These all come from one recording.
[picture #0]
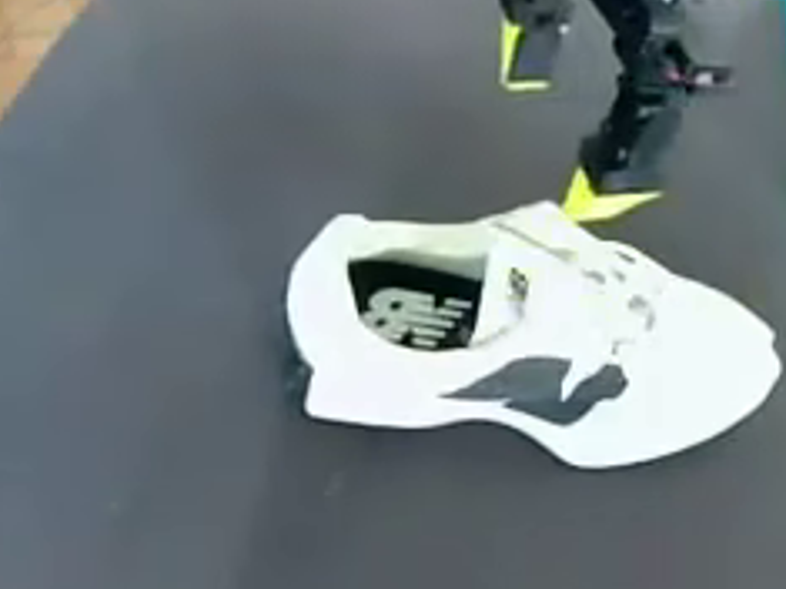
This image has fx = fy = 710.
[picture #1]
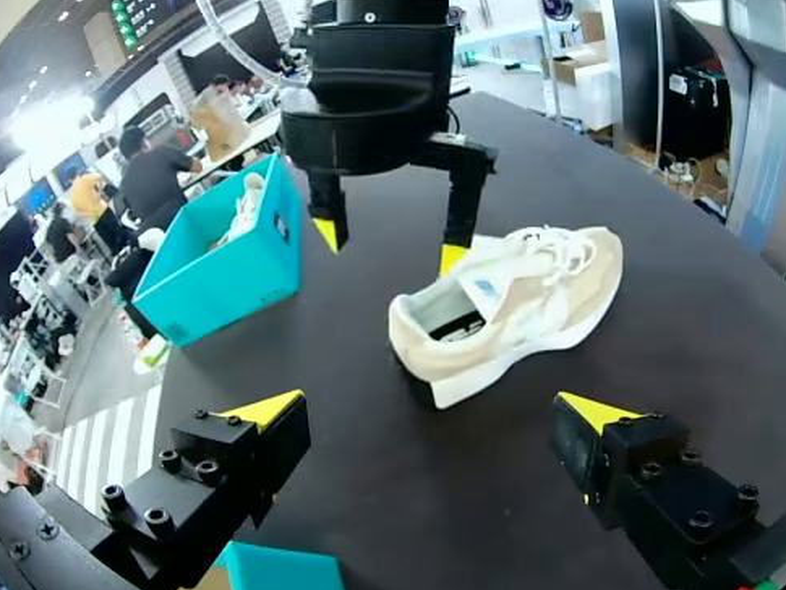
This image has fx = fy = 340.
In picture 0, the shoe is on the right.
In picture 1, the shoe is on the right.
